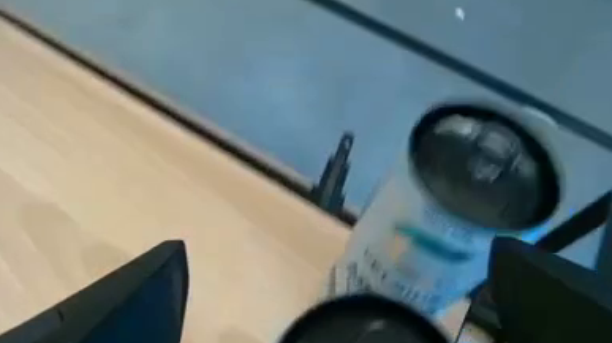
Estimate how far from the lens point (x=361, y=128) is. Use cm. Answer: 151 centimetres.
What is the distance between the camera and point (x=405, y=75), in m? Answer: 1.65 metres.
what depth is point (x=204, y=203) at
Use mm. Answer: 329 millimetres.
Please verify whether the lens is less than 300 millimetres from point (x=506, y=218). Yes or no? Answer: Yes.
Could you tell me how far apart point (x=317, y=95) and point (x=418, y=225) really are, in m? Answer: 1.39 metres.
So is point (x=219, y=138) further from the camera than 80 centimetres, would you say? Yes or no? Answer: No.
